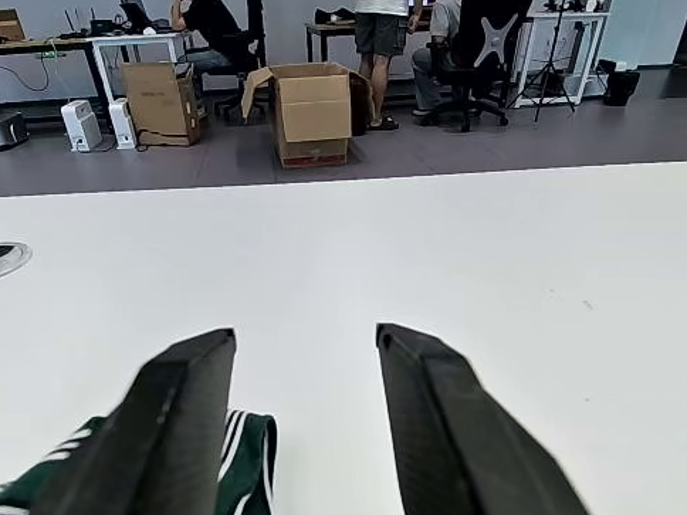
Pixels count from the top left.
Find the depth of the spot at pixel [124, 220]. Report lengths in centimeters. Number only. 39.9
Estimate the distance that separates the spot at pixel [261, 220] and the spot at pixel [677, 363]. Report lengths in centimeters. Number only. 31.6
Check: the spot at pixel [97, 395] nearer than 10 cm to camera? Nope.
